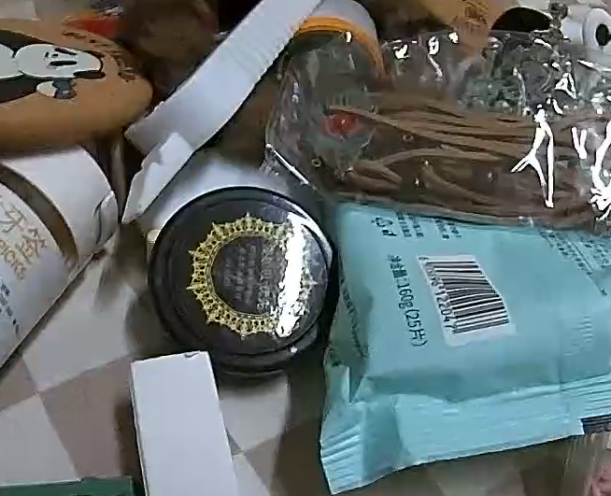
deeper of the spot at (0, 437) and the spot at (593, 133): spot at (593, 133)
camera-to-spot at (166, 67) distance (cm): 17.0
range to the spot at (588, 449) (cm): 12.1
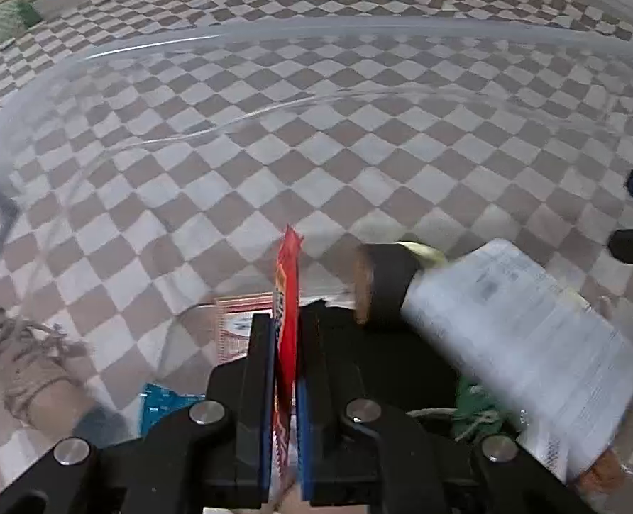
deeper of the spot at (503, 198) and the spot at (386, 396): spot at (503, 198)
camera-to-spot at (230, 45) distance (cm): 19.3
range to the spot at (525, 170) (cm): 40.8
